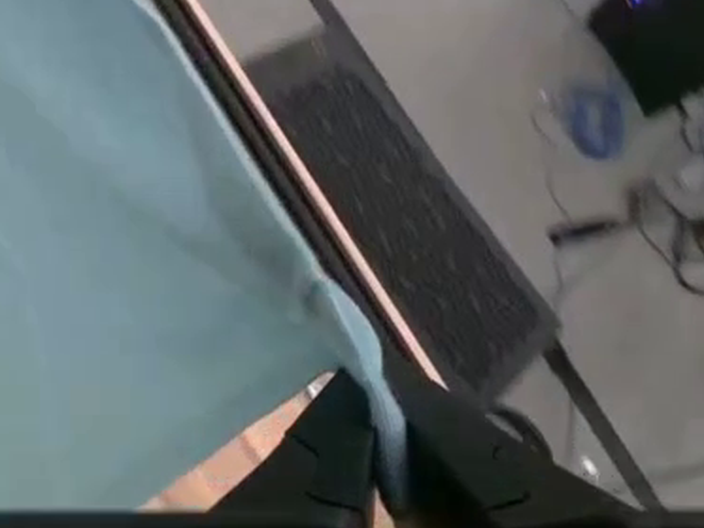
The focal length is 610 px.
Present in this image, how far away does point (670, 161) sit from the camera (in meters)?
2.266

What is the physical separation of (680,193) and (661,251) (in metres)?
0.286

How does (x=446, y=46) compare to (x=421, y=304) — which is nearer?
(x=421, y=304)

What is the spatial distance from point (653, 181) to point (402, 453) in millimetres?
2353

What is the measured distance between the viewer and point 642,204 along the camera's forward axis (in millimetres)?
2108

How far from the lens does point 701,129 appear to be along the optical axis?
2.351 meters

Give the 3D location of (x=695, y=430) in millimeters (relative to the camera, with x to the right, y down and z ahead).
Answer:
(1020, 499, 1866)

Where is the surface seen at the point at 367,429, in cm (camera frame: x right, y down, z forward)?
(0.2, 2.1, 7.6)

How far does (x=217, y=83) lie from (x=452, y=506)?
1.754 ft

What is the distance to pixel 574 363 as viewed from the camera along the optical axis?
5.717 feet

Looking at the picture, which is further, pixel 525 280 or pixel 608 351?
pixel 608 351

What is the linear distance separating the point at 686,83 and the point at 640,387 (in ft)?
3.575

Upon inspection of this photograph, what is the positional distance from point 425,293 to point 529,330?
180mm

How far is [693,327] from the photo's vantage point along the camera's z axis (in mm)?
2017

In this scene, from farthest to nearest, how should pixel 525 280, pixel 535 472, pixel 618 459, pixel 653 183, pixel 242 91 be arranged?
pixel 653 183, pixel 618 459, pixel 525 280, pixel 242 91, pixel 535 472

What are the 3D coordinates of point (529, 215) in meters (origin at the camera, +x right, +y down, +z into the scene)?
(0.523, -0.143, 1.853)

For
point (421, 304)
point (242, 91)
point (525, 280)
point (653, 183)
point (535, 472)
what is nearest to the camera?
point (535, 472)

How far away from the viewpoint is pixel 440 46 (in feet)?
6.393

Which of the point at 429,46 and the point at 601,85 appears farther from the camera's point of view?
the point at 601,85

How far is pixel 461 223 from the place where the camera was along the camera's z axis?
0.934 m

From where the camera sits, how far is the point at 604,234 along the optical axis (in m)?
1.974

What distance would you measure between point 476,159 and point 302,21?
64.3 centimetres

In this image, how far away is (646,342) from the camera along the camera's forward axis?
1898mm
